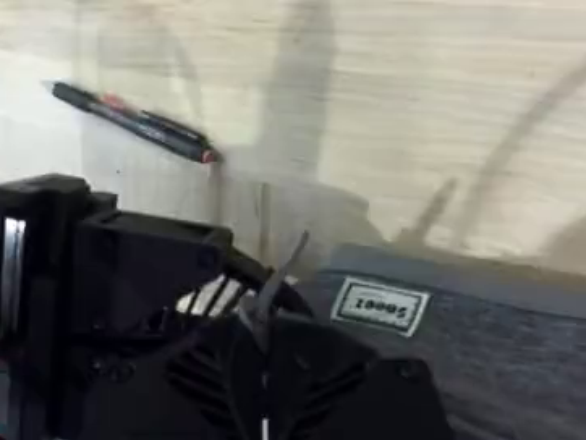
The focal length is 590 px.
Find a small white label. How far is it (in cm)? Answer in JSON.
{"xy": [384, 306], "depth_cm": 23.7}
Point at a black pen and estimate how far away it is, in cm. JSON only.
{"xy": [149, 126], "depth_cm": 33.9}
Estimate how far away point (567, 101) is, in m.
0.23
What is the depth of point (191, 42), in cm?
32.2
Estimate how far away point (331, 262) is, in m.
0.27
